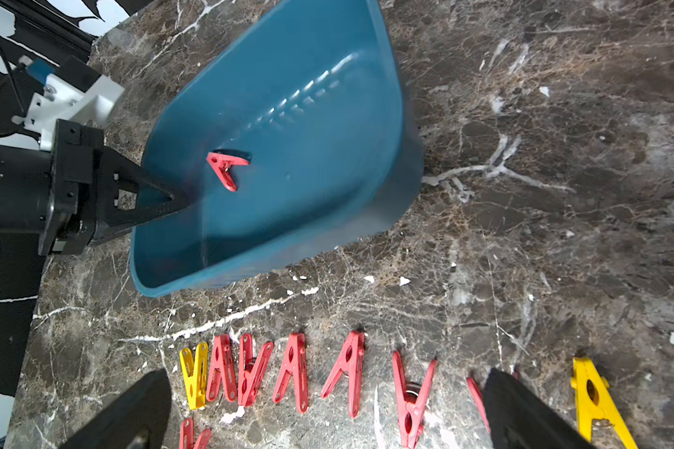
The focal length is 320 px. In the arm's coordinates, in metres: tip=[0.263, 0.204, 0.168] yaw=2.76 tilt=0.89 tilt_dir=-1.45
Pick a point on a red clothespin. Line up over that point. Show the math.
Red clothespin: at (226, 169)
Going straight down, the gripper lands at: (439, 337)
Error right in the image ≈ -0.182 m
Error up in the image ≈ 0.139 m
Image right, in the arm's axes = (cos(yaw), sin(yaw)) = (cos(2.76), sin(2.76)) = (-0.928, 0.372)
Image up, in the arm's axes = (-sin(yaw), cos(yaw)) = (-0.372, -0.928)
Move = error right × image right + error up × image up = -0.182 × (-0.928, 0.372) + 0.139 × (-0.372, -0.928) = (0.117, -0.197) m
New position = tip + move = (0.263, 0.204) + (0.117, -0.197) = (0.380, 0.007) m
Length of the move = √(0.117² + (-0.197)²) = 0.229 m
Lined up to begin with (within 0.02 m)? 0.229 ≥ 0.02, so no
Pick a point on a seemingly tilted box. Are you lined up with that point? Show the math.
Seemingly tilted box: at (317, 59)
Going straight down, the gripper lands at: (439, 337)
Error right in the image ≈ -0.063 m
Error up in the image ≈ 0.197 m
Image right, in the arm's axes = (cos(yaw), sin(yaw)) = (cos(2.76), sin(2.76)) = (-0.928, 0.372)
Image up, in the arm's axes = (-sin(yaw), cos(yaw)) = (-0.372, -0.928)
Move = error right × image right + error up × image up = -0.063 × (-0.928, 0.372) + 0.197 × (-0.372, -0.928) = (-0.015, -0.206) m
New position = tip + move = (0.263, 0.204) + (-0.015, -0.206) = (0.248, -0.002) m
Length of the move = √((-0.015)² + (-0.206)²) = 0.207 m
Lined up (within 0.02 m)? 0.207 ≥ 0.02, so no
